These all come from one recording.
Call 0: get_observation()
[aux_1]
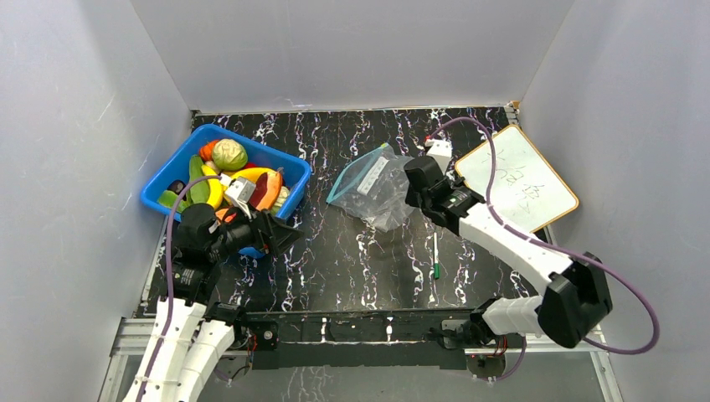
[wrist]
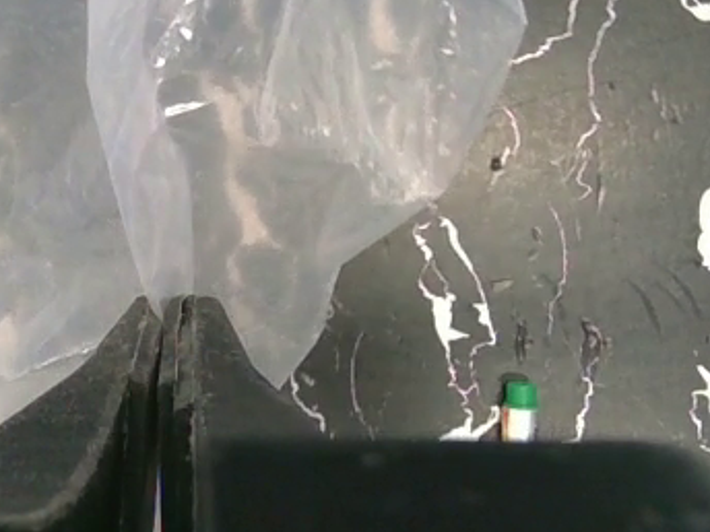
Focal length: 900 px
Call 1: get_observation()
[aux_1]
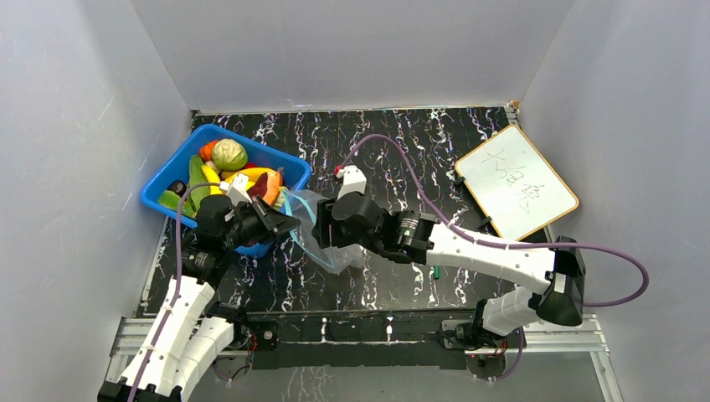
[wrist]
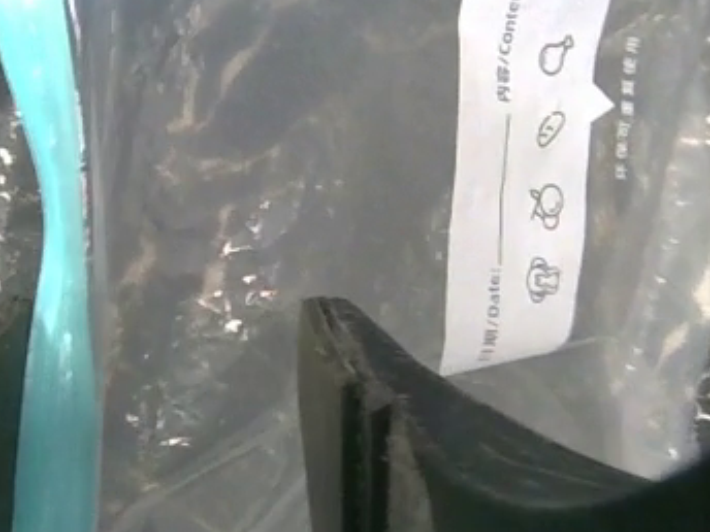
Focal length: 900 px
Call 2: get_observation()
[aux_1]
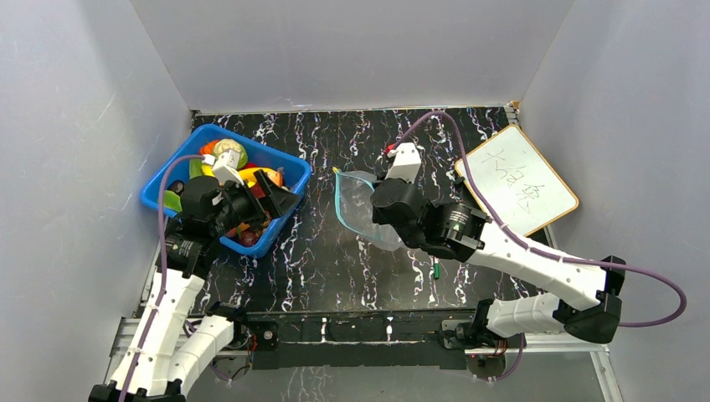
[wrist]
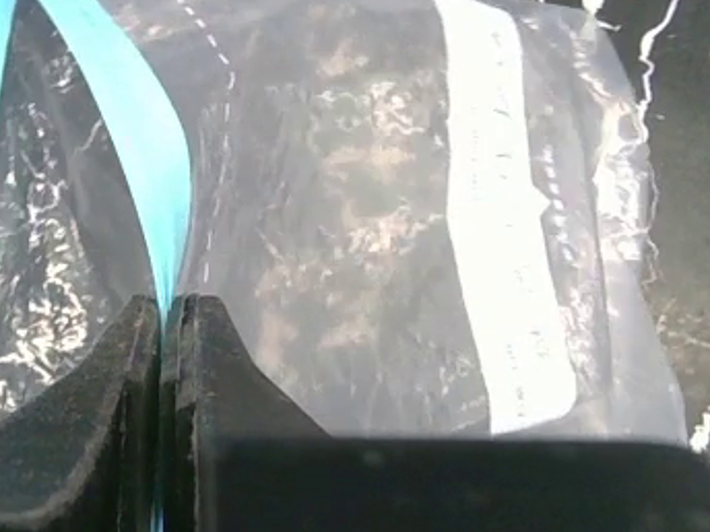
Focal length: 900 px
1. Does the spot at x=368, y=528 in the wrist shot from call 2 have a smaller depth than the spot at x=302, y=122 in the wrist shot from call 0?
yes
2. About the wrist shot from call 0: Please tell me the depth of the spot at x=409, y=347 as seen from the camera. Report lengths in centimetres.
30.1 centimeters
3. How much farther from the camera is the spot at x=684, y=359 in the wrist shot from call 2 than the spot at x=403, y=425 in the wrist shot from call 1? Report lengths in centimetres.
31.0 centimeters
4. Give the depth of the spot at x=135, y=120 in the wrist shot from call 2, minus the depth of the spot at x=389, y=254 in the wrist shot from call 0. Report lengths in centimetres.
-18.6 centimeters
